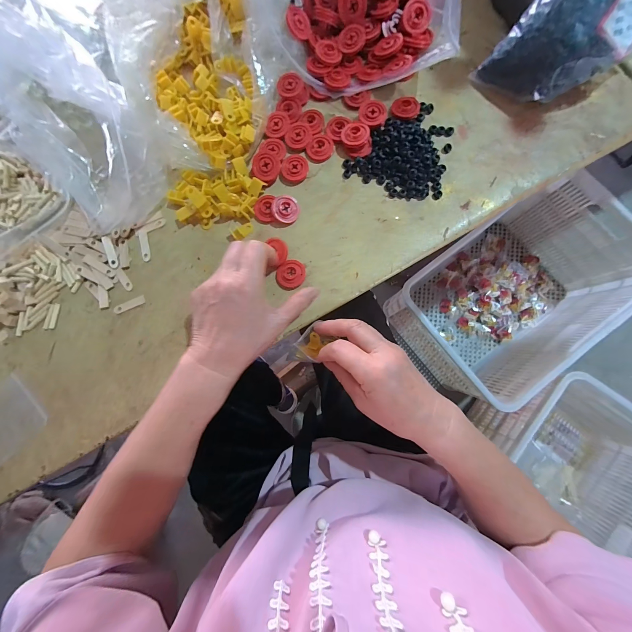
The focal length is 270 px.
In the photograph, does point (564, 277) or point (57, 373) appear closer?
point (57, 373)

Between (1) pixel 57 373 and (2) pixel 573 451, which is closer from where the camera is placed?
(1) pixel 57 373

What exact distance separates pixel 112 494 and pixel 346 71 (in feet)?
1.681

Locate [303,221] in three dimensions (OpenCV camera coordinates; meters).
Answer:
(-0.015, -0.112, 0.317)

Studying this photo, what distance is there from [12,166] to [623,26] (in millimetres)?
702

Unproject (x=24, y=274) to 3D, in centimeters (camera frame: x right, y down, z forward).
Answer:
(-34.4, -4.9, 31.5)

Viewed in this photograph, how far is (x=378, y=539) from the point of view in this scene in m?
0.237

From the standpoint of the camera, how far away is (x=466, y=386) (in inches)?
31.20

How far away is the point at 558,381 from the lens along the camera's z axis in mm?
676

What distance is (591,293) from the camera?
0.883 metres

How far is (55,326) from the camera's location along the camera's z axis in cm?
32.0

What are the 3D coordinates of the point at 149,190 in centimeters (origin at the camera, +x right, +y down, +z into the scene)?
(-20.6, -15.5, 33.0)

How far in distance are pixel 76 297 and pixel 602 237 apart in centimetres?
123.9

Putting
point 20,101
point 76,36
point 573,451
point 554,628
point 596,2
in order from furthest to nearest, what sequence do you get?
point 573,451 → point 76,36 → point 20,101 → point 596,2 → point 554,628

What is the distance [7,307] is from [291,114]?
407mm

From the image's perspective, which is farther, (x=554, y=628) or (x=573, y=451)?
(x=573, y=451)

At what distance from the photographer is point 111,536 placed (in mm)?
232

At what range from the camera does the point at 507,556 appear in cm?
24.4

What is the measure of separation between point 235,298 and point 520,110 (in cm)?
39.8

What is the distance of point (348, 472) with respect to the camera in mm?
348

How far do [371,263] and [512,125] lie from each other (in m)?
0.237

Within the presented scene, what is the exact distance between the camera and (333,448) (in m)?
0.387

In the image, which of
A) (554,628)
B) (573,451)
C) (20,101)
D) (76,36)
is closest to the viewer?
(554,628)
